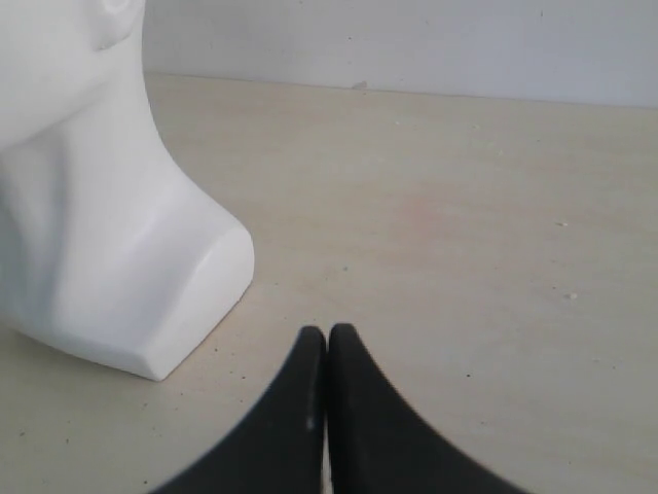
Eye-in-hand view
the surface at (x=126, y=105) range from camera (centimetres):
27
depth at the surface at (x=218, y=332) (centimetres):
36
the surface at (x=366, y=457) z-depth (centimetres):
7
distance camera to the surface at (x=567, y=337) (centimetres):
33
